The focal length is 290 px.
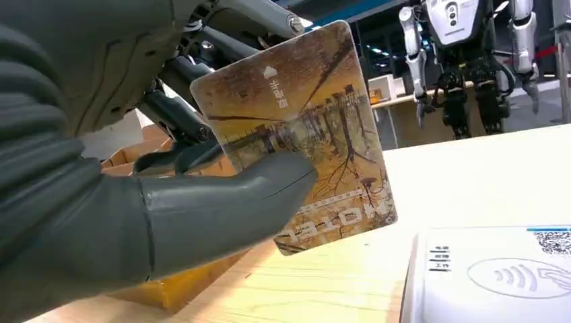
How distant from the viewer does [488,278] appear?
12.3 cm

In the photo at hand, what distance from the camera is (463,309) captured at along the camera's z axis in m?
0.111

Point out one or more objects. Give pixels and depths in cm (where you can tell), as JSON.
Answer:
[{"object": "white sensor", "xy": [499, 276], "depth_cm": 12.2}, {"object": "brown-gold card", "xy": [303, 128]}]

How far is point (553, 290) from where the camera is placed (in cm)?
10.9

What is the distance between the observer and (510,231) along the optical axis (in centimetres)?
15.0

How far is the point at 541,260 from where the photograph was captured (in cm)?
12.5

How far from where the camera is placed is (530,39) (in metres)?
1.729

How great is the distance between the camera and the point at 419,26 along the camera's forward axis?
210.1cm
